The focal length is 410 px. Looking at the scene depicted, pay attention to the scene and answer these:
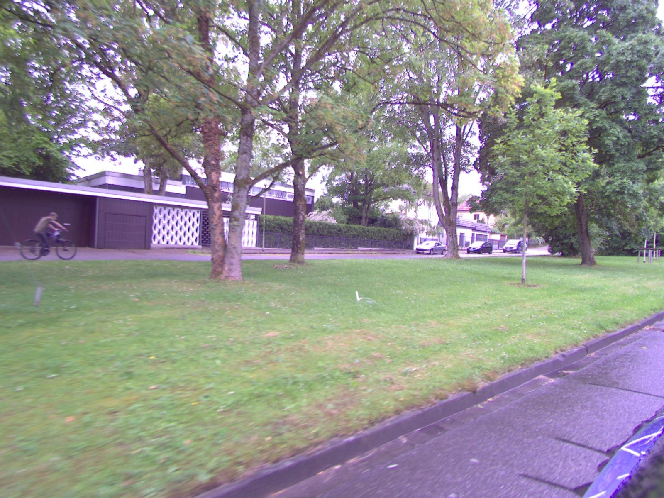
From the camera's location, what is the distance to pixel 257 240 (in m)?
31.5

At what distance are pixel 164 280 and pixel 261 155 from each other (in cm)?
379

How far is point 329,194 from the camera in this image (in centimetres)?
4619

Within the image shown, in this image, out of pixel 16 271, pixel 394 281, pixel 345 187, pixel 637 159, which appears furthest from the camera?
pixel 345 187

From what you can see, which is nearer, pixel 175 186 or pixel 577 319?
pixel 577 319

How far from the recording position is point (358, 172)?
129ft

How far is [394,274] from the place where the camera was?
14159mm

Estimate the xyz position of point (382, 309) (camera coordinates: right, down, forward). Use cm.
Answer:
(89, 104, 748)

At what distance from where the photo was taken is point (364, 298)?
28.3 ft

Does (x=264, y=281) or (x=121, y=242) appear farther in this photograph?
(x=121, y=242)

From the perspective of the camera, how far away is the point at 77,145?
94.3 ft

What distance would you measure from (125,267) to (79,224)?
608 inches

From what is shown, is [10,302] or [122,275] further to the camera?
[122,275]

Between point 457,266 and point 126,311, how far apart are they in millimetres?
15096

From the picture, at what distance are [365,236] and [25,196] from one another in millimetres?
28457

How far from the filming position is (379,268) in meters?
16.1

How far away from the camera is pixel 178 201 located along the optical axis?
26.3 meters

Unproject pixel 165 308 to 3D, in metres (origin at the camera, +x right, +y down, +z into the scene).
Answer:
(-2.56, 0.89, 6.20)

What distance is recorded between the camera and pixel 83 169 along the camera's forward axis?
93.2 ft

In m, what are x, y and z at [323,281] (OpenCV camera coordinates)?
(-0.24, 0.85, 11.28)

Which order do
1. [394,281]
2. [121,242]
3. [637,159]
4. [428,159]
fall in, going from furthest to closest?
[428,159] > [121,242] > [637,159] > [394,281]

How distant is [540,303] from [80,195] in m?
24.1

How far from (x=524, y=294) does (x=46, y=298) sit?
10.4 m
